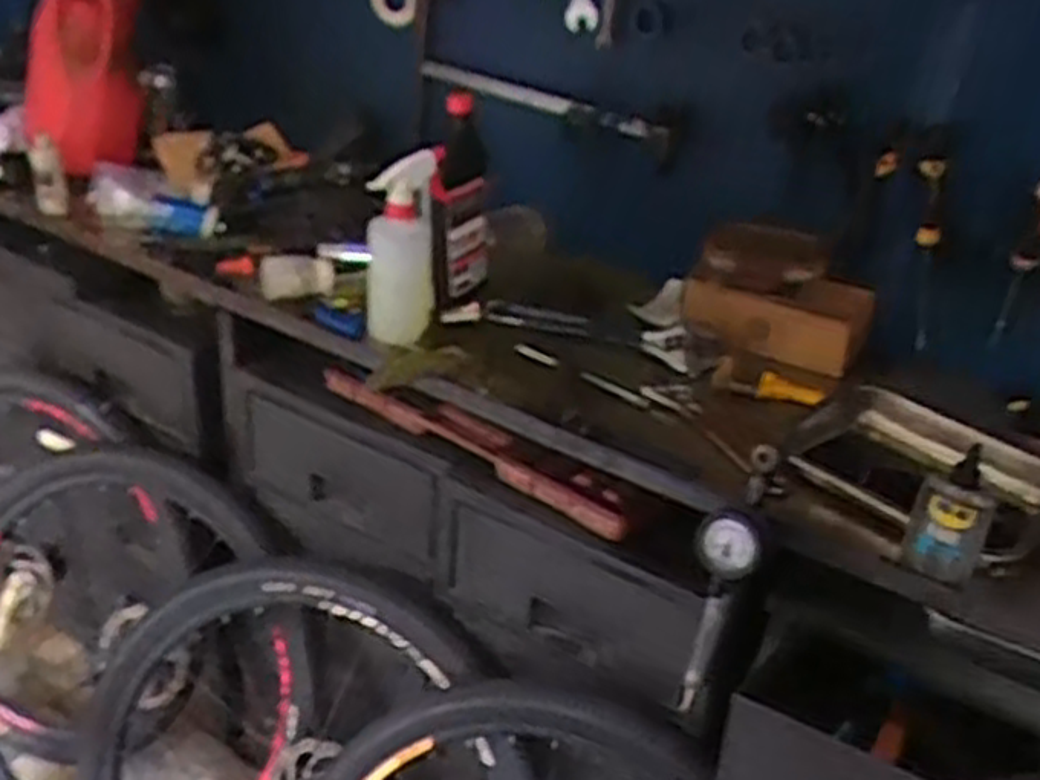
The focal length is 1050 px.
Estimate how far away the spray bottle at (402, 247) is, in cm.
121.3
